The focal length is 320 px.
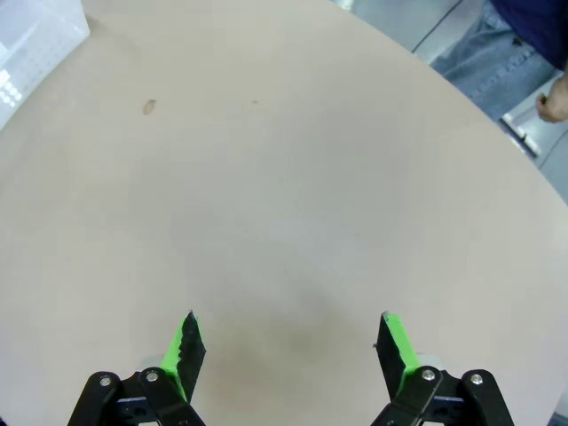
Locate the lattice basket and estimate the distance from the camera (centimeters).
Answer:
(35, 45), 20.6 centimeters

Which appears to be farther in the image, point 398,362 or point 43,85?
point 43,85

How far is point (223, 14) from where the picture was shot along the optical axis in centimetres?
29.1

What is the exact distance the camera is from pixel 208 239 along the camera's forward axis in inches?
9.84

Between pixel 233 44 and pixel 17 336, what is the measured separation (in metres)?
0.355

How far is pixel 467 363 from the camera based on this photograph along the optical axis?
25.8cm

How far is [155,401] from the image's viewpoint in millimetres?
82

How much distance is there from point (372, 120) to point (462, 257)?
0.158m

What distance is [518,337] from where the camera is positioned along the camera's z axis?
271 millimetres

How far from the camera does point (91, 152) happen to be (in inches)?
9.81

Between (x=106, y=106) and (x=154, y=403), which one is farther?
(x=106, y=106)

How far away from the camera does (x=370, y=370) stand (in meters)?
0.247

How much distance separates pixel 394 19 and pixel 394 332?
1799 mm

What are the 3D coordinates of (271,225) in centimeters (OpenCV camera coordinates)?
(-1.2, -0.1, 25.8)

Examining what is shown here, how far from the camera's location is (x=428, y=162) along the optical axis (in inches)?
11.35

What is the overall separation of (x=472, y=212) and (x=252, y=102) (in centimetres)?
23.9

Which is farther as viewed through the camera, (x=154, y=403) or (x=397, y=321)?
(x=397, y=321)

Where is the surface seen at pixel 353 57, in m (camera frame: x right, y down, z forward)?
(0.071, -0.178, 0.300)
